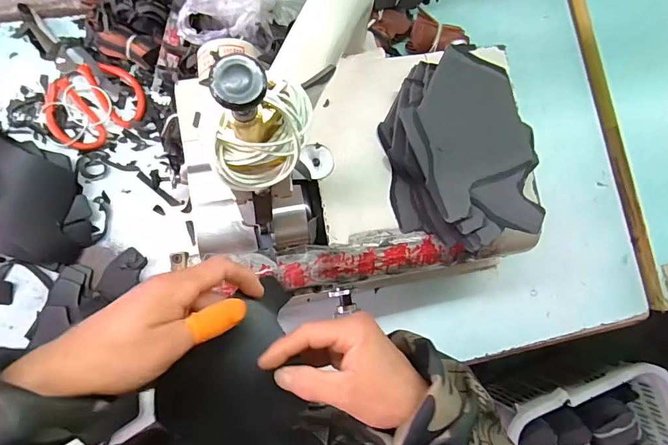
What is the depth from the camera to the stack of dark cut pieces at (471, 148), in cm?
39.7
